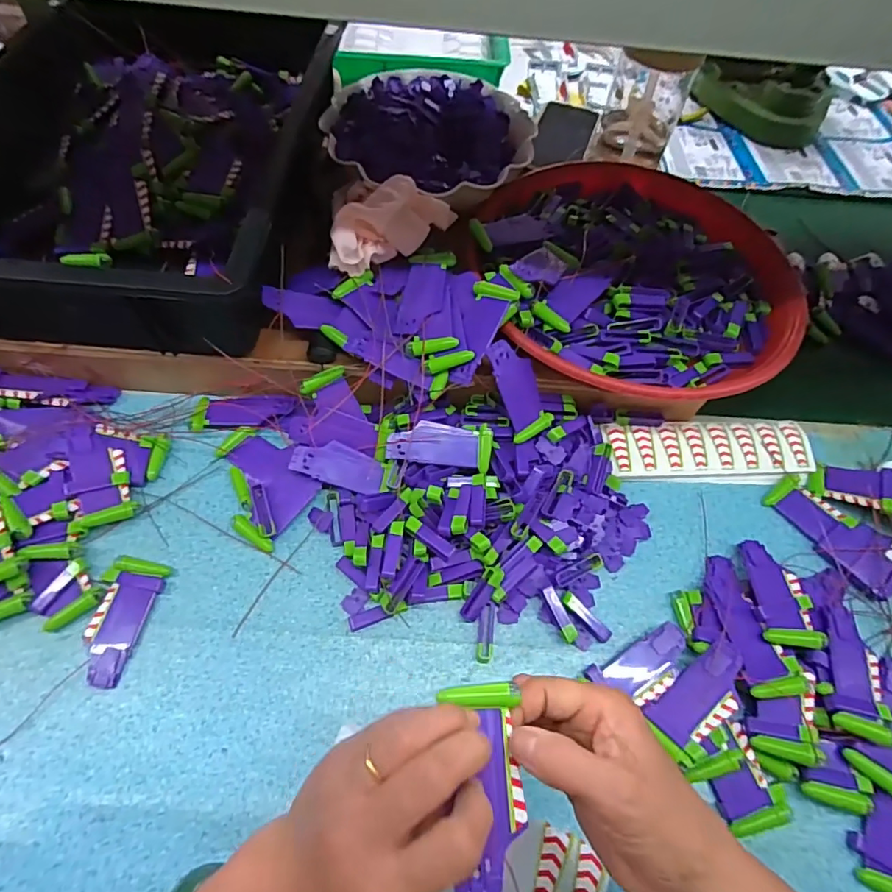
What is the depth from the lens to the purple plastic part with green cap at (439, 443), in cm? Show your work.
Opposite edges: (388, 437), (491, 451)
Real size across the line of sight ≈ 9.0 cm
Apparent size = sqrt((491 - 388)^2 + (451 - 437)^2) = 104 px
Focal length ≈ 520 px
Depth = focal length * real size / apparent size = 520 * 9.0 / 104 = 45.0 cm
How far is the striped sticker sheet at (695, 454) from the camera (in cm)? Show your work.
Opposite edges: (612, 450), (813, 451)
Real size across the line of sight ≈ 19.0 cm
Apparent size = sqrt((813 - 612)^2 + (451 - 450)^2) = 201 px
Depth = focal length * real size / apparent size = 520 * 19.0 / 201 = 49.2 cm
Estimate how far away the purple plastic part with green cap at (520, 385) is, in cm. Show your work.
Opposite edges: (502, 340), (533, 438)
Real size across the line of sight ≈ 8.8 cm
Apparent size = sqrt((533 - 502)^2 + (438 - 340)^2) = 103 px
Depth = focal length * real size / apparent size = 520 * 8.8 / 103 = 44.4 cm
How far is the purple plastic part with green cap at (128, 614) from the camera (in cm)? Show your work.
Opposite edges: (148, 560), (87, 684)
Real size across the line of sight ≈ 10.3 cm
Apparent size = sqrt((148 - 87)^2 + (684 - 560)^2) = 138 px
Depth = focal length * real size / apparent size = 520 * 10.3 / 138 = 38.8 cm
